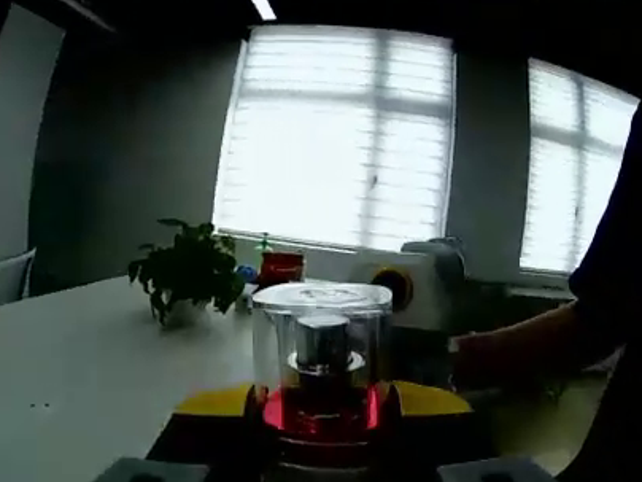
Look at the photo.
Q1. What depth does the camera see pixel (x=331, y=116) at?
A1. about 8.2 feet

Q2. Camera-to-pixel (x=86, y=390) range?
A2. about 1.8 feet

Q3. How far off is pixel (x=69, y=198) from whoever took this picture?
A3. about 9.0 feet

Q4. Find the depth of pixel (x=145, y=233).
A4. about 8.7 feet

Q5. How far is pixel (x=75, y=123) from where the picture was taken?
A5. about 8.9 feet

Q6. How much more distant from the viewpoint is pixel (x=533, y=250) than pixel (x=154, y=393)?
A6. about 5.5 feet

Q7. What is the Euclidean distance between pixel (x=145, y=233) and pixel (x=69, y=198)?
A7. about 3.8 feet

